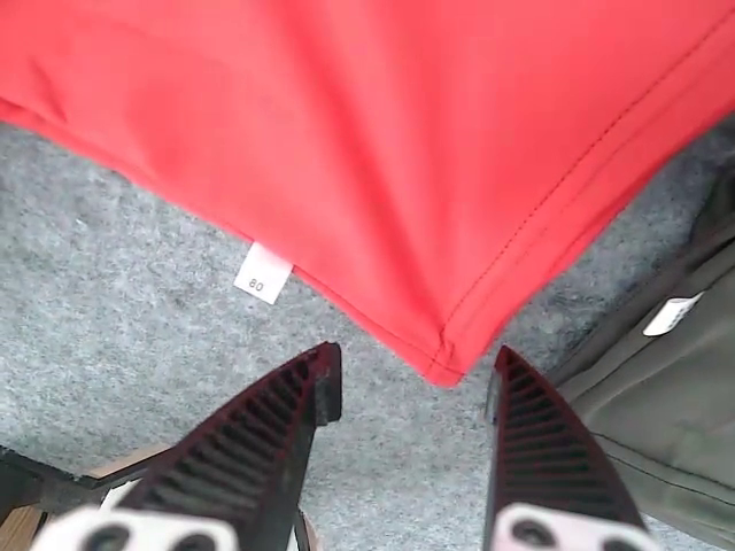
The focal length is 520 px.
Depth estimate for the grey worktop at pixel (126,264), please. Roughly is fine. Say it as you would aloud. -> twenty centimetres
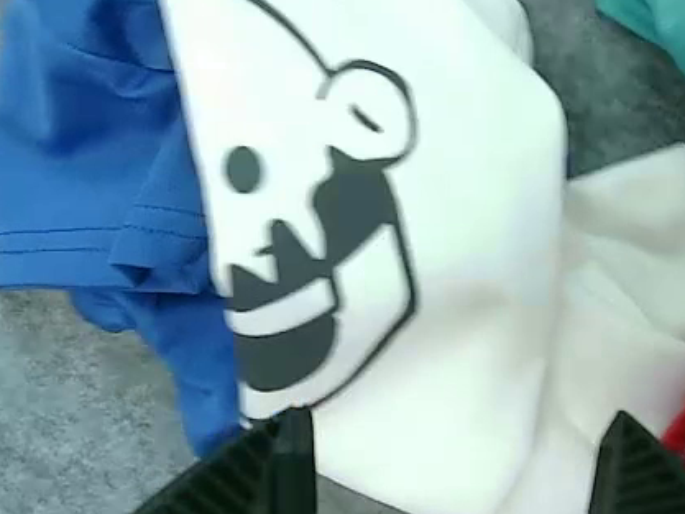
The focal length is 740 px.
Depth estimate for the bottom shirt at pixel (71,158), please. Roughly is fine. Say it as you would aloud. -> twenty-four centimetres
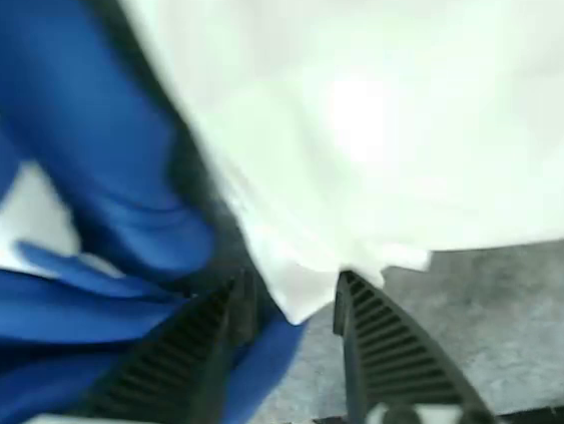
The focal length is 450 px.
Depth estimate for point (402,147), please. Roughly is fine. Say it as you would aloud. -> thirteen centimetres
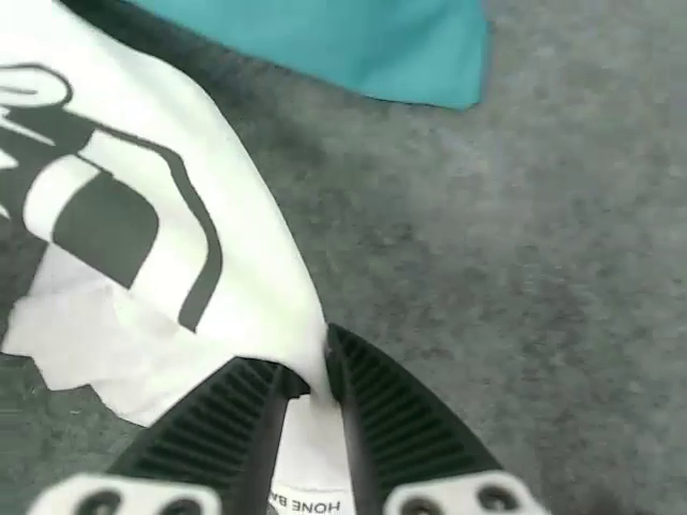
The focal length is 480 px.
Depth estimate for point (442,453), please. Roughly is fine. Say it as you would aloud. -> nine centimetres
